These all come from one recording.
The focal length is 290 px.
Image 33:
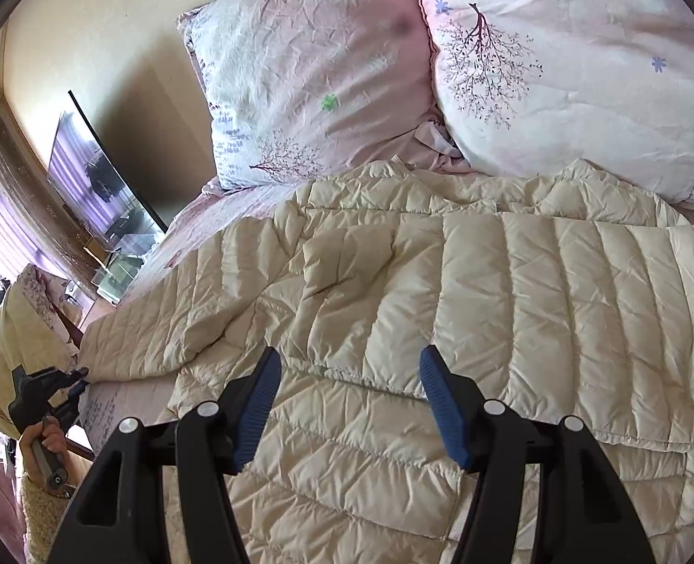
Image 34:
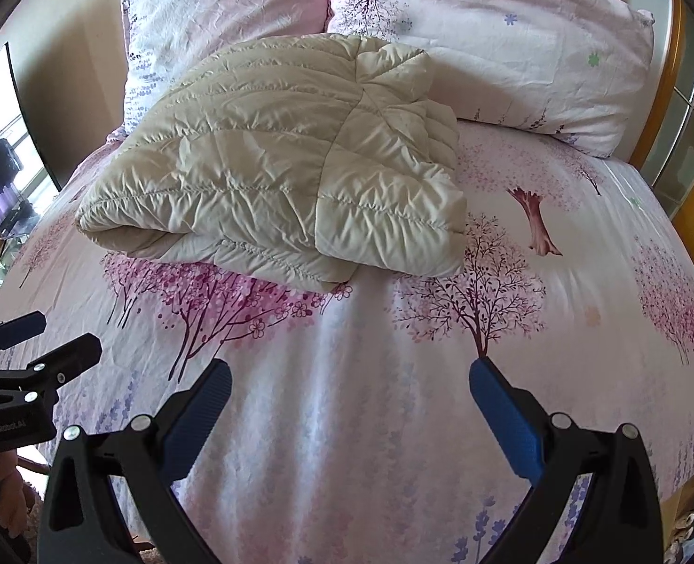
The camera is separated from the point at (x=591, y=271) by 19.9 cm.
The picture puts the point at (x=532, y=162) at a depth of 30.1 cm.
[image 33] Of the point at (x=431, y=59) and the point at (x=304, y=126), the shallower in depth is the point at (x=431, y=59).
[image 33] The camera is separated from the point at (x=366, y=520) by 11.5 cm.
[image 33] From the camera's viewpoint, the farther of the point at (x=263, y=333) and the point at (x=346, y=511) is the point at (x=263, y=333).
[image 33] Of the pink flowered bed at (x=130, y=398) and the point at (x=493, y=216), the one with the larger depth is the pink flowered bed at (x=130, y=398).
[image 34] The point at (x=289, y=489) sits 12.1 cm from the camera.
